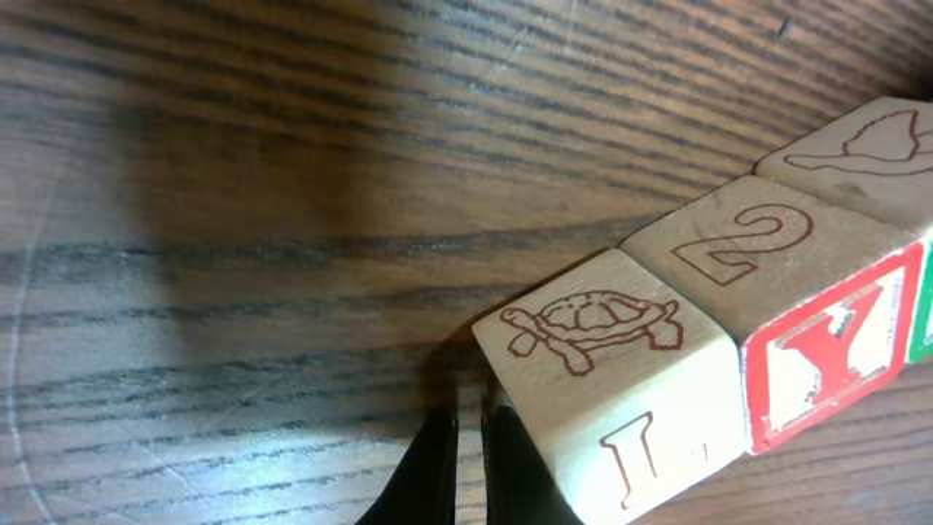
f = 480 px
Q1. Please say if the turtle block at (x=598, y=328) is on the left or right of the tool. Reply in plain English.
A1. For alignment with the turtle block at (x=598, y=328), the direction of travel is right.

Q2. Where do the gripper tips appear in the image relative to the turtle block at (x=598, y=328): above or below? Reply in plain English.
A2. In the image, the gripper tips are below the turtle block at (x=598, y=328).

